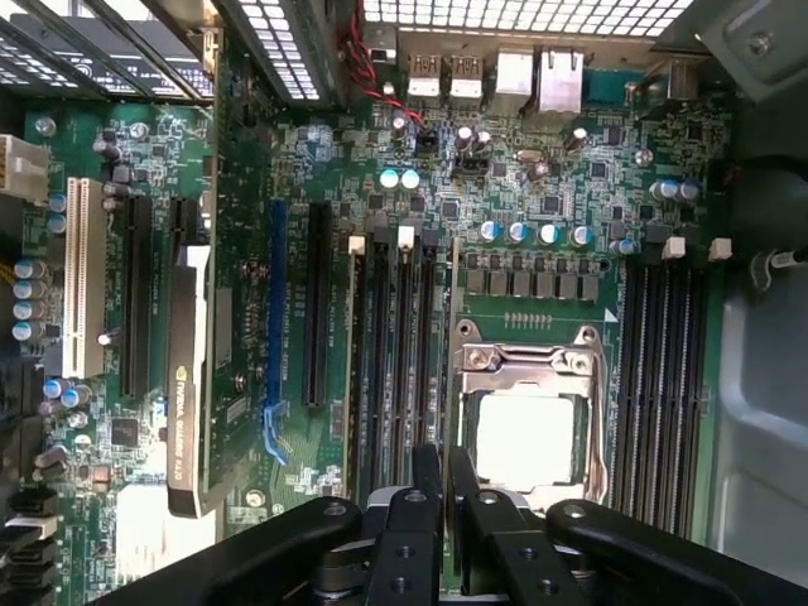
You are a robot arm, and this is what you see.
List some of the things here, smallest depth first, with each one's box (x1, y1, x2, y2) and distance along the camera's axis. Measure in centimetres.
1. white PCI slot: [63, 178, 107, 379], 20.9 cm
2. cylindrical capacitor: [454, 126, 473, 152], 21.2 cm
3. cylindrical capacitor: [391, 116, 408, 141], 21.3 cm
4. cylindrical capacitor: [563, 128, 588, 152], 21.5 cm
5. cylindrical capacitor: [92, 139, 121, 163], 21.5 cm
6. cylindrical capacitor: [47, 213, 67, 235], 21.5 cm
7. cylindrical capacitor: [13, 280, 47, 299], 21.5 cm
8. cylindrical capacitor: [14, 259, 47, 279], 21.6 cm
9. cylindrical capacitor: [11, 321, 45, 342], 21.6 cm
10. cylindrical capacitor: [13, 300, 45, 321], 21.6 cm
11. black RAM slot: [119, 198, 153, 400], 21.6 cm
12. cylindrical capacitor: [43, 377, 72, 400], 21.7 cm
13. cylindrical capacitor: [508, 222, 529, 244], 21.8 cm
14. cylindrical capacitor: [538, 225, 561, 245], 21.8 cm
15. cylindrical capacitor: [569, 226, 593, 247], 21.8 cm
16. blue PCIe slot: [263, 199, 288, 465], 21.8 cm
17. cylindrical capacitor: [649, 179, 678, 202], 21.9 cm
18. cylindrical capacitor: [61, 384, 92, 408], 22.0 cm
19. cylindrical capacitor: [34, 444, 68, 468], 22.0 cm
20. black RAM slot: [303, 203, 332, 409], 22.1 cm

